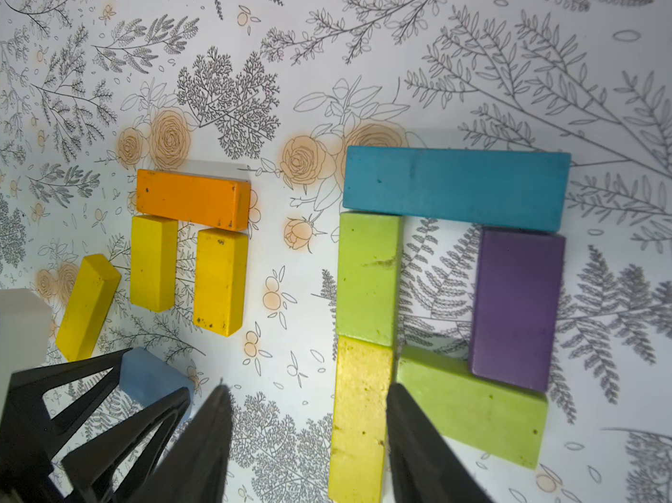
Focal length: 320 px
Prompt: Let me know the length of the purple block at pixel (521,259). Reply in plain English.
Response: around 2.4 inches

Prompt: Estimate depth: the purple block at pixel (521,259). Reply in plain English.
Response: 5.1 inches.

